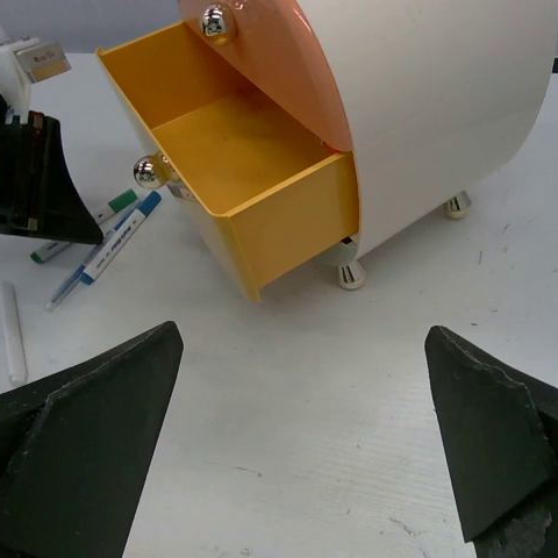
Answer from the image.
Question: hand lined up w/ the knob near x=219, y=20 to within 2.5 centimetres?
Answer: No.

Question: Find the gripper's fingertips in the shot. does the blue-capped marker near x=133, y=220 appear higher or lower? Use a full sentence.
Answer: The blue-capped marker near x=133, y=220 is higher in the shot.

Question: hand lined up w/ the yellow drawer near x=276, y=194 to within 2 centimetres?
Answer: No.

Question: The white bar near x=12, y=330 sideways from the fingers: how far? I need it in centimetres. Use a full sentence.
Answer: Measured left/right from the fingertips, the white bar near x=12, y=330 sits 28.3 centimetres left.

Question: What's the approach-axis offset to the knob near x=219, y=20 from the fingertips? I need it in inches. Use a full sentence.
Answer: Along where the gripper points, the separation between its tips and the knob near x=219, y=20 is 7.9 inches.

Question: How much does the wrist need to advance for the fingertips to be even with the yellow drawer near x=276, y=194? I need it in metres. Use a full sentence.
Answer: The remaining forward travel before the fingers are even with the yellow drawer near x=276, y=194 is 0.106 metres.

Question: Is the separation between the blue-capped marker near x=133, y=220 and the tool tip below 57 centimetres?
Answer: Yes.

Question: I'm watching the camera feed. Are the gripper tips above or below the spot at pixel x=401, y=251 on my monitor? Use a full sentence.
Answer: In the picture, the gripper tips are below the spot at pixel x=401, y=251.

